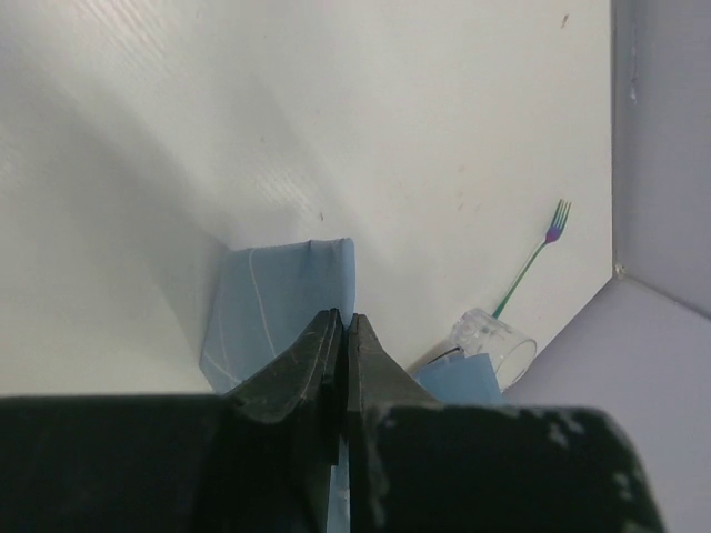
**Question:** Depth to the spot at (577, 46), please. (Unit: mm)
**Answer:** 471 millimetres

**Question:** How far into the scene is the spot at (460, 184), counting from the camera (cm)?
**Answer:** 47.2 centimetres

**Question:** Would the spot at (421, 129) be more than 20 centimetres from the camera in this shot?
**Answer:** Yep

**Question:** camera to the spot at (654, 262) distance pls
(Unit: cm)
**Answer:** 80.1 centimetres

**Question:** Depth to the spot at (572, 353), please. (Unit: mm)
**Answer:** 871 millimetres

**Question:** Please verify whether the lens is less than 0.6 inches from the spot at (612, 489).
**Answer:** Nope

